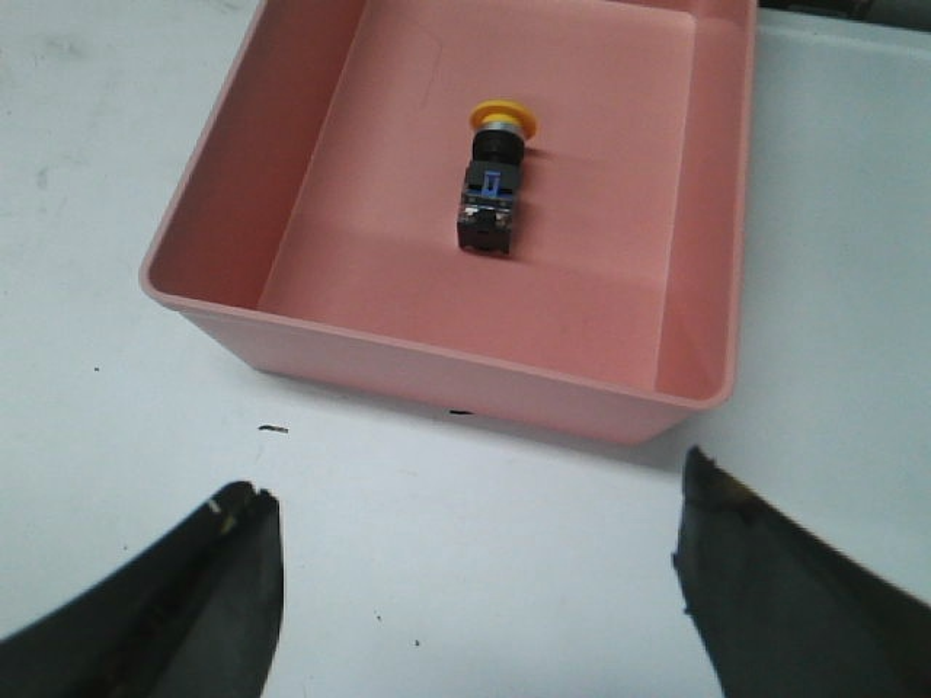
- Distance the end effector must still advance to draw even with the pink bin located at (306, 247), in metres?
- The gripper's remaining advance to be level with the pink bin located at (306, 247) is 0.297 m.
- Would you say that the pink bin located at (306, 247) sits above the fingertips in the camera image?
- Yes.
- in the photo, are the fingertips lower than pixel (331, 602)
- No.
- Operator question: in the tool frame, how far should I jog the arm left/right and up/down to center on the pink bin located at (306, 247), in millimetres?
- To line the gripper up with the pink bin located at (306, 247) in its own frame, it should move 93 mm to the left and 27 mm down.
